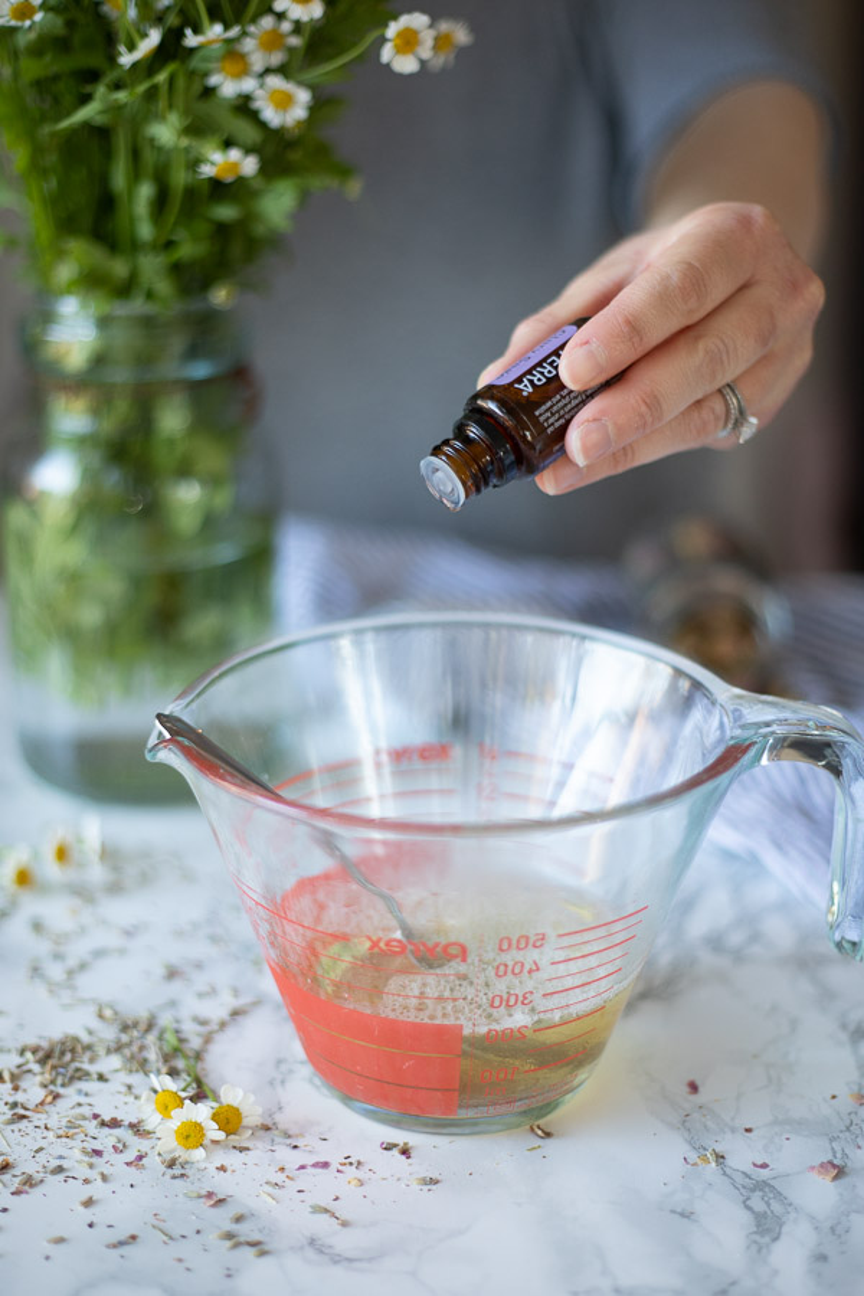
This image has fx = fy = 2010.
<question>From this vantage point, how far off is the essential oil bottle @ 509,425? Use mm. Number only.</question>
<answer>447</answer>
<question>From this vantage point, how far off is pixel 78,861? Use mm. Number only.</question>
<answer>574</answer>
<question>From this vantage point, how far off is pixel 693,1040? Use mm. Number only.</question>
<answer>494</answer>
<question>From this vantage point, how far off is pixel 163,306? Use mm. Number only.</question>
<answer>567</answer>
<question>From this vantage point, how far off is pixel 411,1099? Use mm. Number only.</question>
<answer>450</answer>
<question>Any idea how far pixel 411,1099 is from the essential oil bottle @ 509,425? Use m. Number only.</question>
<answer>0.152</answer>
